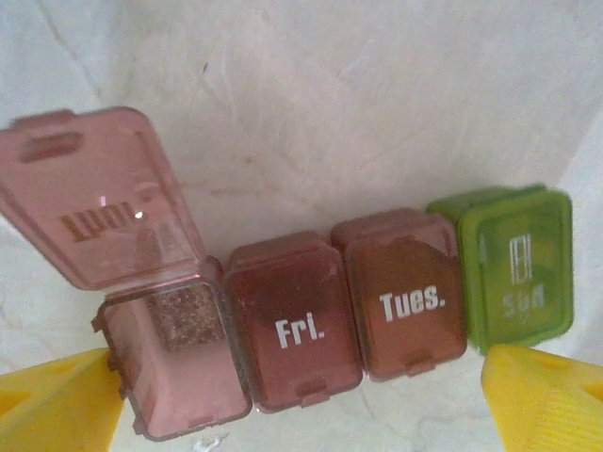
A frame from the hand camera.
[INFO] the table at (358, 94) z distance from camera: 9.9 cm
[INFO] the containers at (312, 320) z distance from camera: 8.7 cm
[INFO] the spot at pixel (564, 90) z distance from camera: 10.8 cm
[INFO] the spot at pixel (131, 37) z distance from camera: 8.7 cm
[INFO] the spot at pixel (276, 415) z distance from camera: 11.7 cm
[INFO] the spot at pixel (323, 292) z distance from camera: 8.6 cm
